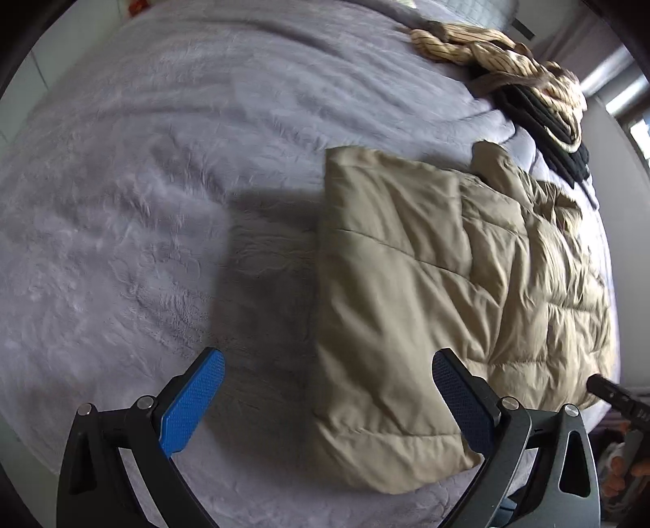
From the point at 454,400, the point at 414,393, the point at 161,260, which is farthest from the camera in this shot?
the point at 161,260

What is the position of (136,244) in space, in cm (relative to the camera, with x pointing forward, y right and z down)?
(18.3, -17.6, -2.9)

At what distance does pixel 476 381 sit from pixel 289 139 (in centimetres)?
27.3

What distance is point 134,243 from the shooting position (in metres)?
0.18

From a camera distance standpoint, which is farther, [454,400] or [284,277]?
[284,277]

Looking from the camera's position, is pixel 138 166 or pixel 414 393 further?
pixel 138 166

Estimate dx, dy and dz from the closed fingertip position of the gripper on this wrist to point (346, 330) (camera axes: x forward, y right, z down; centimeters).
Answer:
(1.0, 1.2, -0.3)

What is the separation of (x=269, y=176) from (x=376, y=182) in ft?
0.37

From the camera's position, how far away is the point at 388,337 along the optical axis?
0.14 meters

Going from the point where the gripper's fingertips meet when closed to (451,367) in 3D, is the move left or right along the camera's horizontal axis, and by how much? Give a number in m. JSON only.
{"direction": "right", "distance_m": 0.050}

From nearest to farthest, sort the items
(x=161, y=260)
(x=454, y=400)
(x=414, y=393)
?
(x=454, y=400), (x=414, y=393), (x=161, y=260)

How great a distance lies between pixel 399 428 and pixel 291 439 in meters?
0.09

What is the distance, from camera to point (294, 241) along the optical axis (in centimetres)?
21.8

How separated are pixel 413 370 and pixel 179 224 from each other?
222 mm

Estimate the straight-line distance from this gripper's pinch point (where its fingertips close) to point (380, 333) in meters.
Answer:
0.03

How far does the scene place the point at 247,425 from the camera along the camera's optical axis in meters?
0.17

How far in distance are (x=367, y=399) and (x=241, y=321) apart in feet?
0.38

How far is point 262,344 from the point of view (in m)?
0.19

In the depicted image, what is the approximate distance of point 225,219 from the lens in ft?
0.69

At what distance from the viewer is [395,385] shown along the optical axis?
133mm

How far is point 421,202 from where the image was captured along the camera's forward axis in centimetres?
17.3

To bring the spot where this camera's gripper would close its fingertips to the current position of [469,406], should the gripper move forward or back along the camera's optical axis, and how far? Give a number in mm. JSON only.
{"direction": "back", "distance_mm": 63}

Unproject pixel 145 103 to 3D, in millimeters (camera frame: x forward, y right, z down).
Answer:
(217, -251, -240)

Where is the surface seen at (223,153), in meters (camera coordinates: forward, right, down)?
(0.225, -0.107, -0.128)

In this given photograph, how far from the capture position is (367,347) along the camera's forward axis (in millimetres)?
137

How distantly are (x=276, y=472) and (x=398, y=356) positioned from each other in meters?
0.15

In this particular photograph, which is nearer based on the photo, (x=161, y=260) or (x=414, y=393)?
(x=414, y=393)
